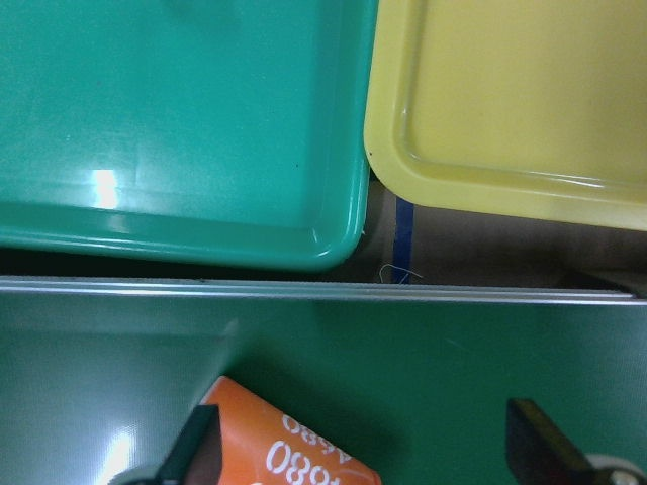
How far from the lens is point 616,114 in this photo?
260 millimetres

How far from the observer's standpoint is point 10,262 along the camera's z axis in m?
0.262

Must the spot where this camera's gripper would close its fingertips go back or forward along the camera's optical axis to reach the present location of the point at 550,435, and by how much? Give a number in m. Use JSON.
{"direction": "back", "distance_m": 0.040}

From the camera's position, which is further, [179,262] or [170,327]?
[179,262]

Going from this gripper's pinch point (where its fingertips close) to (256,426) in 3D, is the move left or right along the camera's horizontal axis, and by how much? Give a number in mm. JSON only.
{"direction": "left", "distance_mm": 40}

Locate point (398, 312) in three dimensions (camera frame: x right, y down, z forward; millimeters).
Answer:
(32, 30, 202)

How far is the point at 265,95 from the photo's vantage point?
0.838ft

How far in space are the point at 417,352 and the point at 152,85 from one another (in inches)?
7.67

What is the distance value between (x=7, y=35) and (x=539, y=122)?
0.956ft

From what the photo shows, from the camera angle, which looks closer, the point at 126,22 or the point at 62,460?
the point at 62,460

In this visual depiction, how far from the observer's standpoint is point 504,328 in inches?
8.03

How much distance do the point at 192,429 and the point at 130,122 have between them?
18.7cm

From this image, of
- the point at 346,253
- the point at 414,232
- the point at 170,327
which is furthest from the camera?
the point at 414,232

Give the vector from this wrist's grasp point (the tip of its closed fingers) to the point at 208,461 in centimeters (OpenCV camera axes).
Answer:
(-4.5, 0.3, -2.8)

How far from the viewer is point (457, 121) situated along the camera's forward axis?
0.259 m

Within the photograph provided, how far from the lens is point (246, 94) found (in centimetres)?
25.5

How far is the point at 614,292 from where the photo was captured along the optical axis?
0.223 m

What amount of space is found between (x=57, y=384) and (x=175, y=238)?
86 mm

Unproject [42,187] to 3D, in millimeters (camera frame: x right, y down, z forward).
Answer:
(-157, -32, 261)

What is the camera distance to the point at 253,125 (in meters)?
0.258

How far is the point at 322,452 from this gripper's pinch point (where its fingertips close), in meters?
0.042

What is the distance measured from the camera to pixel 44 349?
0.201m

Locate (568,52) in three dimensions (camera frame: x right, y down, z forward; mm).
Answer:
(133, -105, 254)

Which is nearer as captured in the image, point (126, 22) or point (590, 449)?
point (590, 449)

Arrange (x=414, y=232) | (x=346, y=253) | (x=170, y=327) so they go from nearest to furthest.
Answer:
(x=170, y=327) < (x=346, y=253) < (x=414, y=232)

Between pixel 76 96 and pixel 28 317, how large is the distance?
0.124 m

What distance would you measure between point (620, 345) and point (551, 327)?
0.106 feet
